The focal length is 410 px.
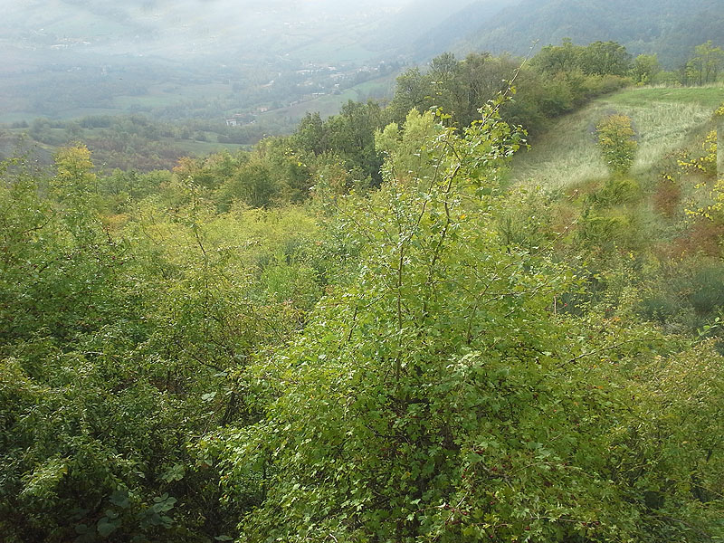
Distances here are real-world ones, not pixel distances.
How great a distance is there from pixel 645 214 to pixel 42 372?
23.2 meters

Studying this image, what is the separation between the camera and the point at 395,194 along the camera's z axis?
15.9 feet

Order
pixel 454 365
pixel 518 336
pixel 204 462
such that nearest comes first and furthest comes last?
pixel 454 365 < pixel 518 336 < pixel 204 462

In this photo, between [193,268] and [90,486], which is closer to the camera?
[90,486]

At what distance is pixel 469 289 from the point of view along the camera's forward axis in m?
3.75

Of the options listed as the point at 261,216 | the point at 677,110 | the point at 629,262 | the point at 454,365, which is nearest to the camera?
the point at 454,365

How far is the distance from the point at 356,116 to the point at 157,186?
23626 millimetres

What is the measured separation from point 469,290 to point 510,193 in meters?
1.60

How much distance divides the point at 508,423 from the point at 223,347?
4.52 metres

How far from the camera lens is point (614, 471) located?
459 cm

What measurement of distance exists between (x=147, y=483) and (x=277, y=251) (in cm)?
1203

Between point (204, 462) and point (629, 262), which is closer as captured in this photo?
point (204, 462)

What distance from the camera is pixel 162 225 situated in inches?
614

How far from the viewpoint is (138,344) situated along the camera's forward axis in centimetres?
577

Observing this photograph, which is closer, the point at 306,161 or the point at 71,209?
the point at 71,209

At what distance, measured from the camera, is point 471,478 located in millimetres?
2855

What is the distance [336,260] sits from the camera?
11.2 metres

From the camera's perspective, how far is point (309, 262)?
13.6 m

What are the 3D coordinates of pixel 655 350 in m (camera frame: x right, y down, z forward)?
(3.56, 0.96, 4.91)

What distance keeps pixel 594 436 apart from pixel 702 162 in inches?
890

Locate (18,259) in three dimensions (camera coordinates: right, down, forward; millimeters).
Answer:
(-5089, -181, 6008)

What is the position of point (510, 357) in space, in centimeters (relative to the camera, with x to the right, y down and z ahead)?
(132, 77, 361)

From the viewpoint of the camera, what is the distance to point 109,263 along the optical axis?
272 inches
